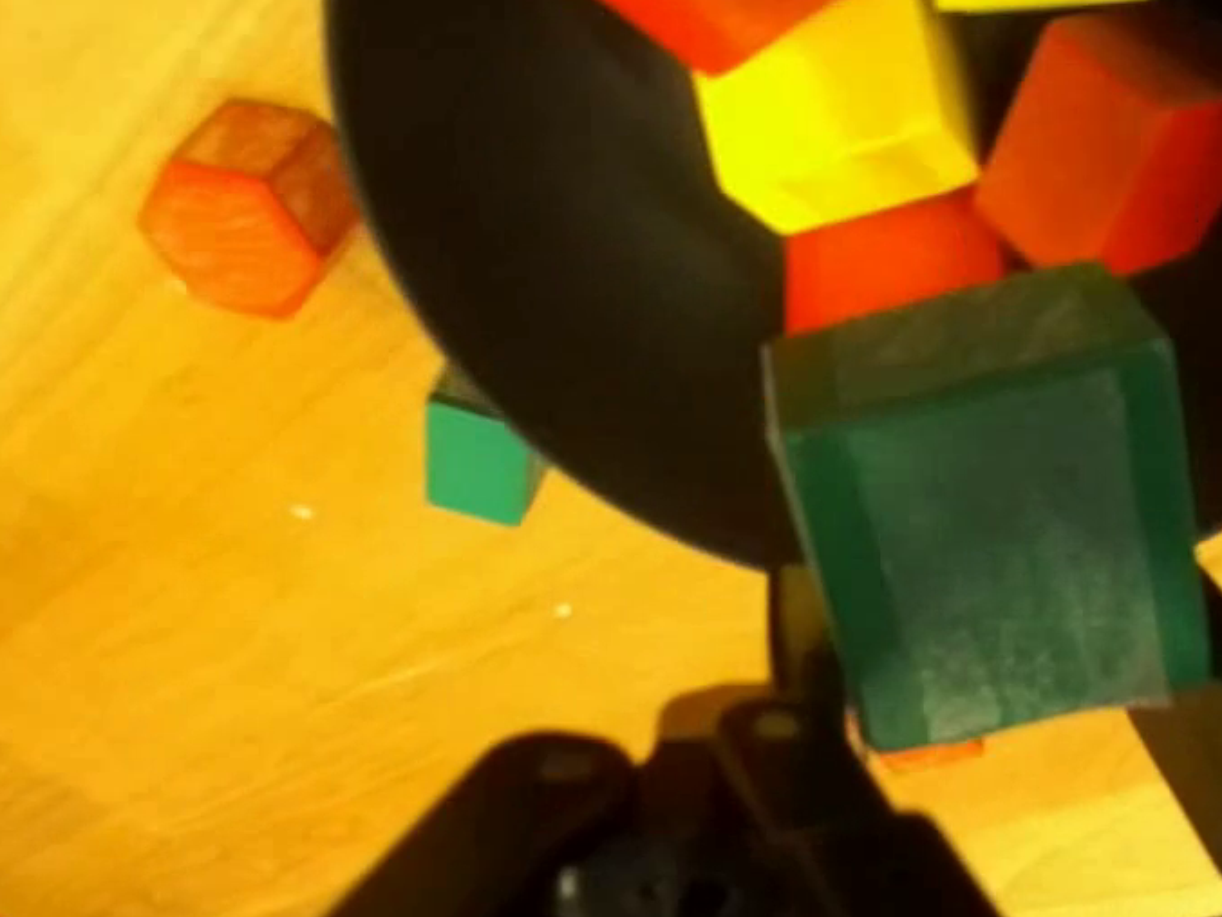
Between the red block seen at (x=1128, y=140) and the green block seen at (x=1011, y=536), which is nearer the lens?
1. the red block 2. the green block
2
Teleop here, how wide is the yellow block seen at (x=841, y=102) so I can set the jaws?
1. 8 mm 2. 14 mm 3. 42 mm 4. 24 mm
3
